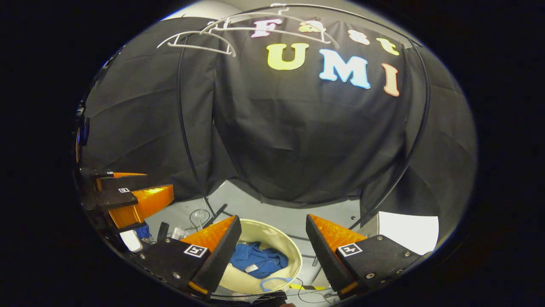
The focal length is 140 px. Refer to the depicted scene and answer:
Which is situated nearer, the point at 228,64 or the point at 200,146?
the point at 228,64

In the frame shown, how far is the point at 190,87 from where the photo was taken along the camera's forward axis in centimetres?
78.9

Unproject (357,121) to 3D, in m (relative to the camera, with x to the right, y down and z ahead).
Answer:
(0.560, -0.262, 0.759)

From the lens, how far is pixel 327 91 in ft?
2.402

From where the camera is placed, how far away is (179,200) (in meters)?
1.222

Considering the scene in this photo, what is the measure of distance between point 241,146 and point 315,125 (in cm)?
60.6

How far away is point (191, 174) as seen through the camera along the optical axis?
1.142 meters

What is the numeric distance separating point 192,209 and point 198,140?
0.885 m

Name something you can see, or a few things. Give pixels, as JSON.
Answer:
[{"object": "hamper", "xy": [264, 232]}, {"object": "clothes", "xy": [257, 258]}]

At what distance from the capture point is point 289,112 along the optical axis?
0.858 metres

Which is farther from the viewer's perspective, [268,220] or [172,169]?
[268,220]

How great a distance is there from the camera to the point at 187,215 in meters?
1.152

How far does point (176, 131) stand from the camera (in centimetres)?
81.8

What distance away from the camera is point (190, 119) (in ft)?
2.975

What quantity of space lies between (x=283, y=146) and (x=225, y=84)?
0.727m

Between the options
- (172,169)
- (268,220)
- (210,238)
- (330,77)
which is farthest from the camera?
(268,220)

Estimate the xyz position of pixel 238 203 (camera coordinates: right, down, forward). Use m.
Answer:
(-0.371, 0.560, 1.331)

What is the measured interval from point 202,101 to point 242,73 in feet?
1.290
